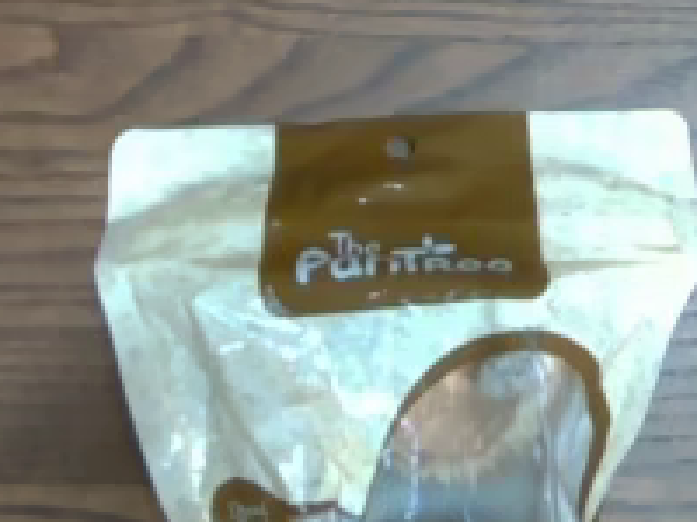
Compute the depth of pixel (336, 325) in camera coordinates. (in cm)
That's 28 cm.

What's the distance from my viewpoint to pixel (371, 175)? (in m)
0.30 m or so.

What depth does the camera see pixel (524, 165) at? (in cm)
Around 30 cm.

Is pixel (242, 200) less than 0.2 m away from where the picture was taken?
no

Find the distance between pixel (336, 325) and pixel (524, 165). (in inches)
Looks like 3 in.

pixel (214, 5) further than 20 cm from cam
yes

